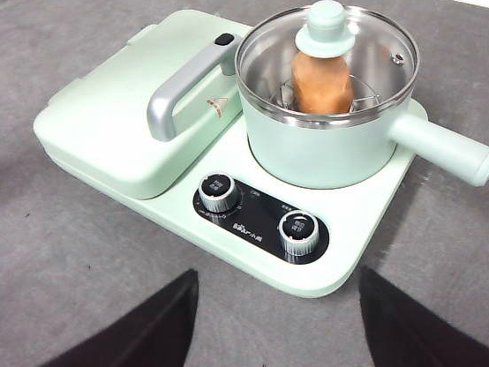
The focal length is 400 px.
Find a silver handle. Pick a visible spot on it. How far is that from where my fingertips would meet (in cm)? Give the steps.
Where the fingertips would meet: at (279, 281), depth ≈ 12.3 cm
Silver handle: at (219, 52), depth ≈ 39.3 cm
Forward = object depth − fingertip depth = 39.3 − 12.3 = 27.0 cm
Right of the fingertips ≈ -5.7 cm
Down from the fingertips ≈ -16.1 cm
Distance = √(forward² + right² + down²) = √(27.0² + (-5.7)² + (-16.1)²) = 31.9 cm
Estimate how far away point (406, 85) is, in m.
0.317
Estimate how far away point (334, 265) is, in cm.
32.5
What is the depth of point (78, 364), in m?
0.073
